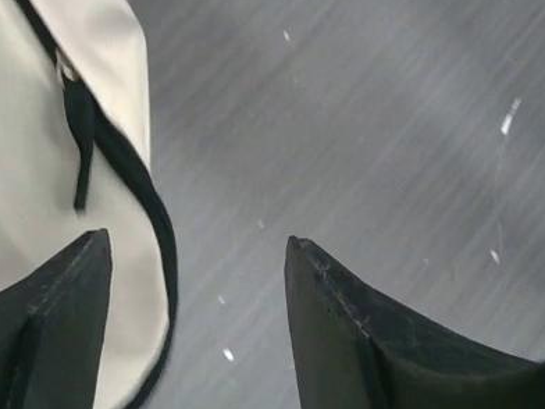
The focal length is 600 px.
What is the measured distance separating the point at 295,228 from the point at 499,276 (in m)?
0.150

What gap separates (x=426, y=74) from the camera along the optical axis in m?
0.371

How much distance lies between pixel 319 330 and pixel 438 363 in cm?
3.3

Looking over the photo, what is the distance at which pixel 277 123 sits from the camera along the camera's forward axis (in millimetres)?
328

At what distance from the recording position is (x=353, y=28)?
1.140 ft

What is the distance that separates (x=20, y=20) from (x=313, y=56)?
173 millimetres

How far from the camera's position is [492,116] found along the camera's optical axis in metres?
0.395

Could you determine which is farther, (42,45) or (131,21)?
(131,21)

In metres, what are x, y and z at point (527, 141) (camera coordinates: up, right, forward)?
(0.042, 0.164, 0.409)

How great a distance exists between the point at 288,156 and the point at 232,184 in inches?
1.43

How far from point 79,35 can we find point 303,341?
6.02 inches

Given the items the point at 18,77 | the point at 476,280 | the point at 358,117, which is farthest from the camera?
the point at 476,280

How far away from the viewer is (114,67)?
0.223 meters

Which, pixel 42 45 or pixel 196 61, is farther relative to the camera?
pixel 196 61

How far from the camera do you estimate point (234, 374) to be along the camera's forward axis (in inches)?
12.72

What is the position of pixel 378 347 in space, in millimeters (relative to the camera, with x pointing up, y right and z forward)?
(-18, 13, 80)

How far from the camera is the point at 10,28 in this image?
0.676ft

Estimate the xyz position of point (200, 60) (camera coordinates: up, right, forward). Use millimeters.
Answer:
(75, -38, 307)

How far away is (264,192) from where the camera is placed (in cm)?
32.6

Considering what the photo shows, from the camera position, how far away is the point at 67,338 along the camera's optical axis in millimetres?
97

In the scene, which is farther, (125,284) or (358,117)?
(358,117)

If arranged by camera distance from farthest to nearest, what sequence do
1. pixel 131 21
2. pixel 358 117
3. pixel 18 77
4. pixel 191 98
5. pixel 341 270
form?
1. pixel 358 117
2. pixel 191 98
3. pixel 131 21
4. pixel 18 77
5. pixel 341 270

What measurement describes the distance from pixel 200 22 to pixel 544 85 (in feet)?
0.792
